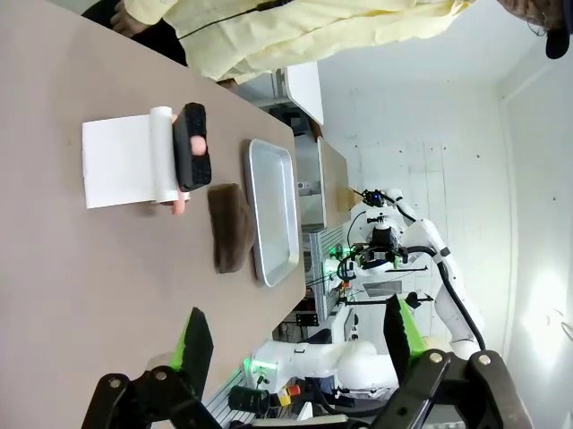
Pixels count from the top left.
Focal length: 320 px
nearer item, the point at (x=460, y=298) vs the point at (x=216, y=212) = the point at (x=216, y=212)
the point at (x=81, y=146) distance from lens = 31.1 cm
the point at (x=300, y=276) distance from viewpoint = 110.3 cm
